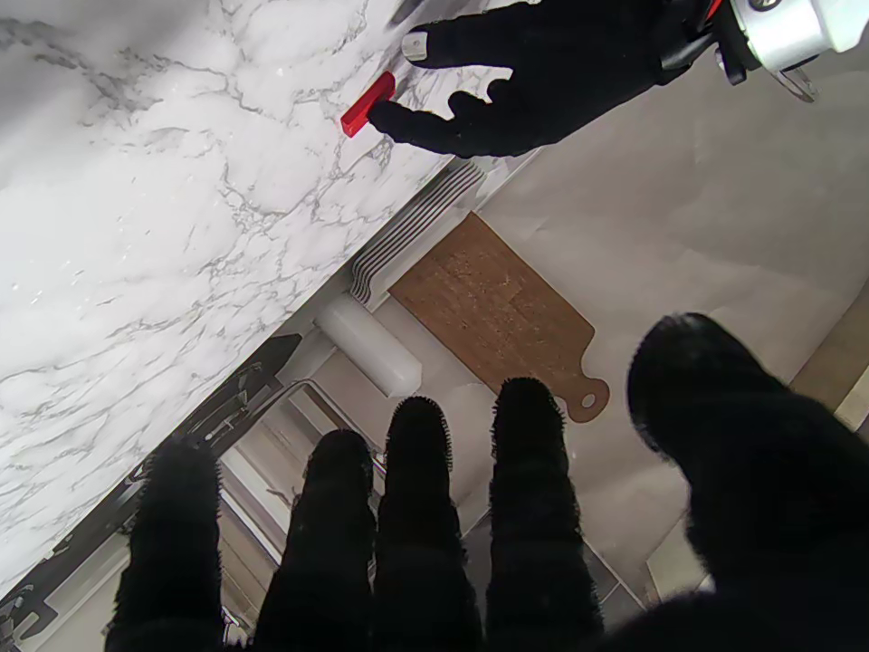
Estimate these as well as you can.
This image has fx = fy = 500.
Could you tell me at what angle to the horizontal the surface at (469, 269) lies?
88 degrees
